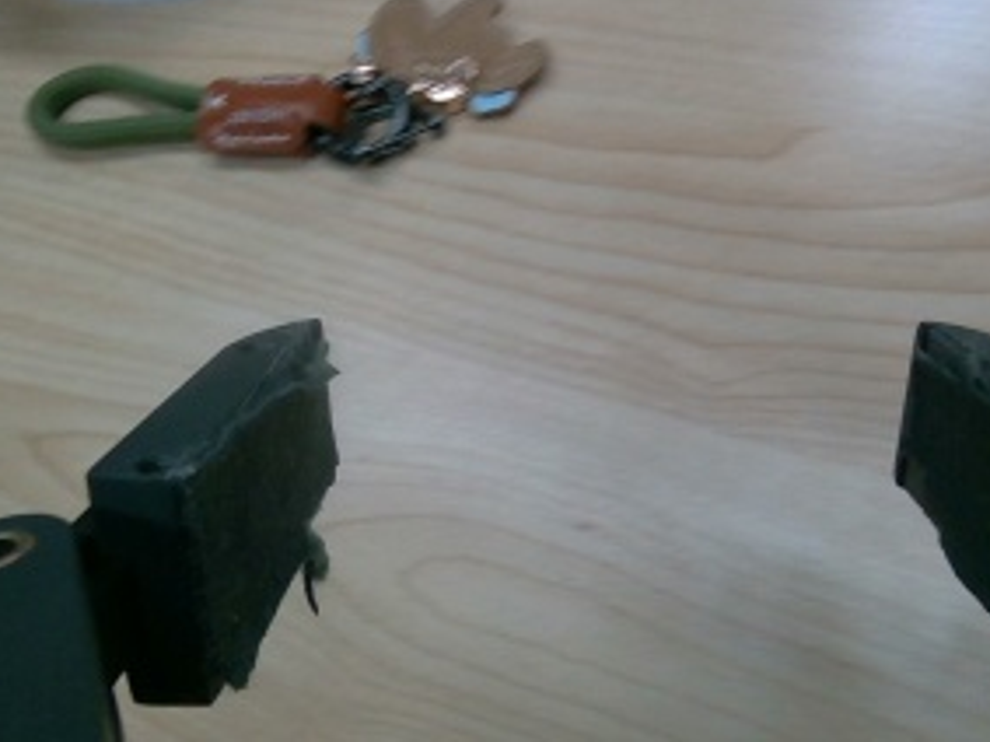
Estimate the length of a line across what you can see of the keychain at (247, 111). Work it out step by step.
Physical size ≈ 13.8 cm
Endpoints: (75, 150), (539, 45)
Size in the image = √((539 − 75)² + (150 − 45)²) = 476 px
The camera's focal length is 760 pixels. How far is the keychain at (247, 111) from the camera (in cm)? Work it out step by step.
Distance = focal length × physical size ÷ size in the image = 760 × 13.8 ÷ 476 = 22.0 cm
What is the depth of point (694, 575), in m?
0.138
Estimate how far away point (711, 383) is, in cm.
15.7
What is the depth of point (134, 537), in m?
0.063
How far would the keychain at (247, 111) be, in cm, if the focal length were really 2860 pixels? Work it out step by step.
Distance = focal length × physical size ÷ size in the image = 2860 × 13.8 ÷ 476 = 82.9 cm
